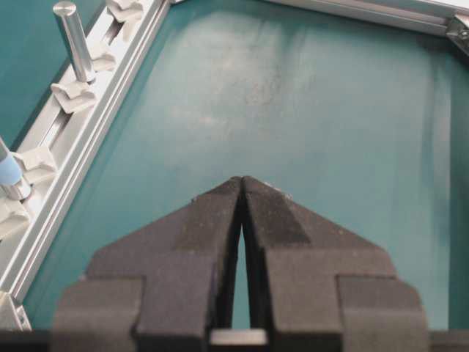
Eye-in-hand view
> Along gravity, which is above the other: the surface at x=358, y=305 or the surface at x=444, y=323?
the surface at x=358, y=305
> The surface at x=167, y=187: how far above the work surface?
about 0 inches
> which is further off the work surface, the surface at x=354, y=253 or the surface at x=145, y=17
the surface at x=354, y=253
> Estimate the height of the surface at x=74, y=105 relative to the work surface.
about 1 inch
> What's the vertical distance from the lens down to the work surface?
about 9 inches
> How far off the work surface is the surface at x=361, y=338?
about 7 inches
